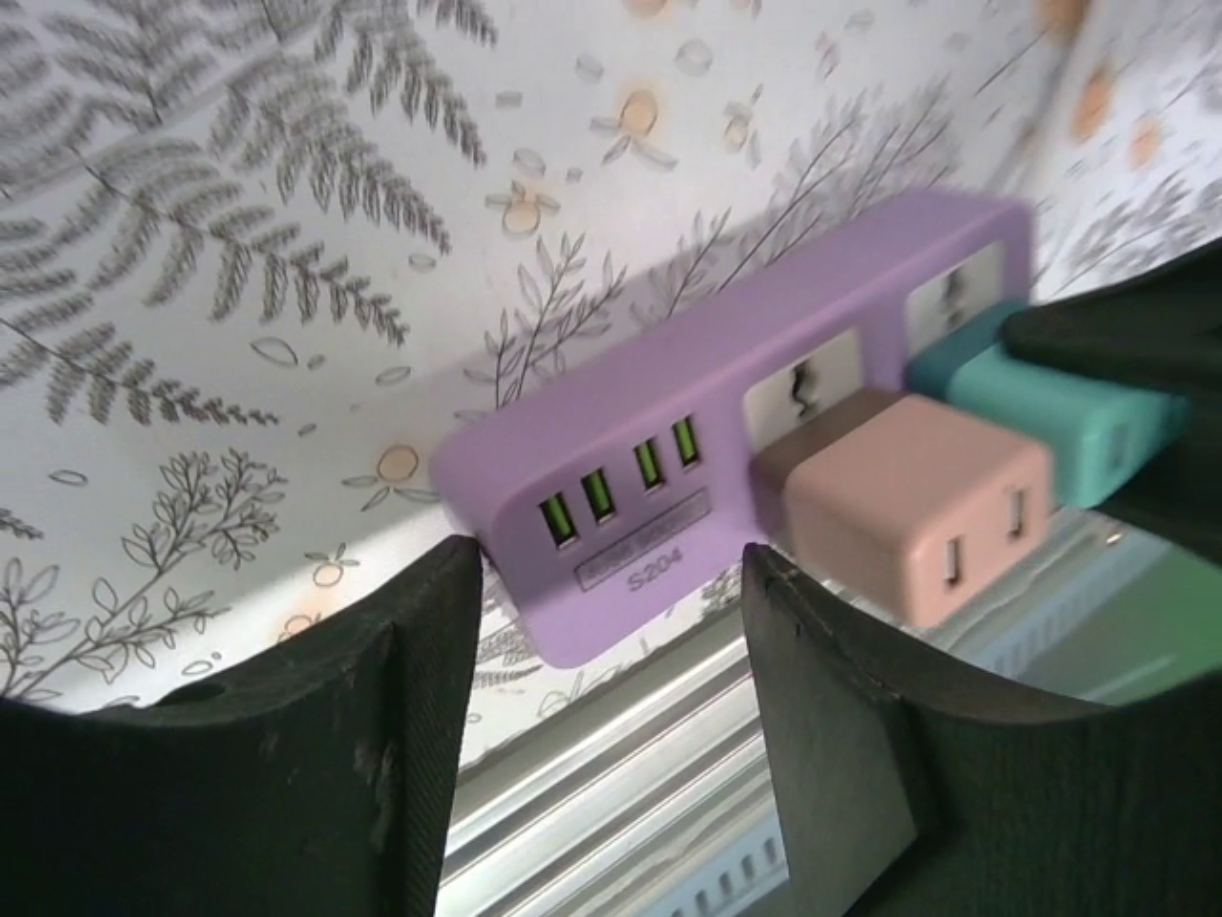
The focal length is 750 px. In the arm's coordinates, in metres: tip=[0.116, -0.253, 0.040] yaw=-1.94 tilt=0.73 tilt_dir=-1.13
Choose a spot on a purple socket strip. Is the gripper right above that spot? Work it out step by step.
Purple socket strip: at (632, 516)
Spot straight below the gripper: (603, 549)
Error right in the image ≈ 0.007 m
Error up in the image ≈ 0.005 m
Image right, in the arm's axes = (cos(yaw), sin(yaw)) = (cos(-1.94), sin(-1.94)) = (-0.361, -0.933)
Image up, in the arm's axes = (-sin(yaw), cos(yaw)) = (0.933, -0.361)
Move = error right * image right + error up * image up = 0.007 * (-0.361, -0.933) + 0.005 * (0.933, -0.361) = (0.002, -0.008) m
New position = tip + move = (0.116, -0.253) + (0.002, -0.008) = (0.118, -0.261) m
Distance to move = sqrt(0.002^2 + (-0.008)^2) = 0.008 m
Lined up (within 0.02 m)? 0.008 < 0.02, so yes
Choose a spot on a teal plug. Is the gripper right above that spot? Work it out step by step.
Teal plug: at (1039, 413)
Spot straight below the gripper: (603, 549)
Error right in the image ≈ 0.082 m
Error up in the image ≈ 0.024 m
Image right, in the arm's axes = (cos(yaw), sin(yaw)) = (cos(-1.94), sin(-1.94)) = (-0.361, -0.933)
Image up, in the arm's axes = (-sin(yaw), cos(yaw)) = (0.933, -0.361)
Move = error right * image right + error up * image up = 0.082 * (-0.361, -0.933) + 0.024 * (0.933, -0.361) = (-0.007, -0.085) m
New position = tip + move = (0.116, -0.253) + (-0.007, -0.085) = (0.109, -0.338) m
Distance to move = sqrt((-0.007)^2 + (-0.085)^2) = 0.085 m
Lined up (within 0.02 m)? 0.085 >= 0.02, so no
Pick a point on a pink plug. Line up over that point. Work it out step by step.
Pink plug: at (898, 499)
Spot straight below the gripper: (603, 549)
Error right in the image ≈ 0.043 m
Error up in the image ≈ 0.014 m
Image right, in the arm's axes = (cos(yaw), sin(yaw)) = (cos(-1.94), sin(-1.94)) = (-0.361, -0.933)
Image up, in the arm's axes = (-sin(yaw), cos(yaw)) = (0.933, -0.361)
Move = error right * image right + error up * image up = 0.043 * (-0.361, -0.933) + 0.014 * (0.933, -0.361) = (-0.002, -0.045) m
New position = tip + move = (0.116, -0.253) + (-0.002, -0.045) = (0.114, -0.298) m
Distance to move = sqrt((-0.002)^2 + (-0.045)^2) = 0.045 m
Lined up already (within 0.02 m)? 0.045 >= 0.02, so no
